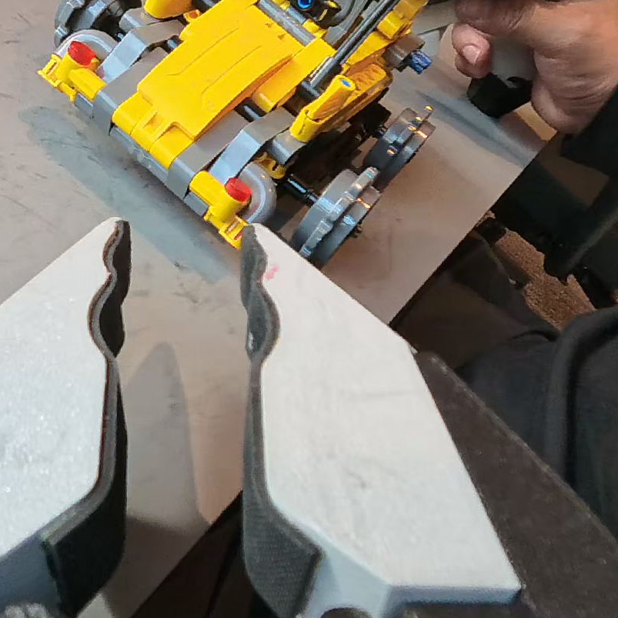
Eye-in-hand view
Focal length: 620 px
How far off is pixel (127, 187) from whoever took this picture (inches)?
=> 7.9in
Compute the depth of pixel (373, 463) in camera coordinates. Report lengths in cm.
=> 8.0cm
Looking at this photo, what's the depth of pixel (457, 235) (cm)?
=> 30.8cm
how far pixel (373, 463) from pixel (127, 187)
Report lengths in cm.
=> 15.1cm
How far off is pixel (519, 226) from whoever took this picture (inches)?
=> 48.7in
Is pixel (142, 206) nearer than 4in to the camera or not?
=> no
